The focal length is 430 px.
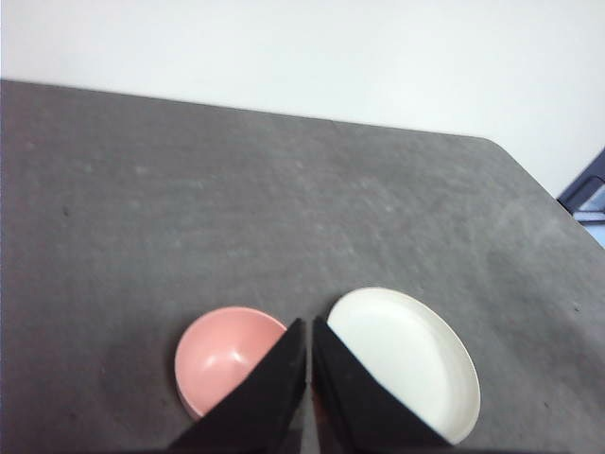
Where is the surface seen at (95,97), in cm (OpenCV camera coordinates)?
(-33.8, -20.5, 68.2)

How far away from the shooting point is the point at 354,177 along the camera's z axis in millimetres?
803

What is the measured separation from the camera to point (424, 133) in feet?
3.50

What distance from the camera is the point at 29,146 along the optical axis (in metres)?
0.56

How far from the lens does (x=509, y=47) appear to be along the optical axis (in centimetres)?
96.3

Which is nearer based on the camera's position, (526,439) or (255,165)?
(526,439)

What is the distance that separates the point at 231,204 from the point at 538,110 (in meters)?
0.94

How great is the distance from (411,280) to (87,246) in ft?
1.45

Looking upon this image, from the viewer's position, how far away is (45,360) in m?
0.39

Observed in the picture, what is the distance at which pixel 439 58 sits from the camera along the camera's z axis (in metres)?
0.91

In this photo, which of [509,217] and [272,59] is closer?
[272,59]

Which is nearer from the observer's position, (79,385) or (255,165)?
(79,385)

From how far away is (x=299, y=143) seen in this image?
81.4 centimetres

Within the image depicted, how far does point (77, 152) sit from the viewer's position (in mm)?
581

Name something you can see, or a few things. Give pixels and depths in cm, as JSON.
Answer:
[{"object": "bowl", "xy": [228, 357], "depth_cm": 44.2}, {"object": "plate", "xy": [406, 355], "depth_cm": 53.9}]

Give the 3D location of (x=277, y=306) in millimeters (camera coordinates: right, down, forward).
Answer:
(-39, 97, 523)

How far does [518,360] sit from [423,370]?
178mm

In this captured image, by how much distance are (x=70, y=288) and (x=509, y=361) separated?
56.5 cm
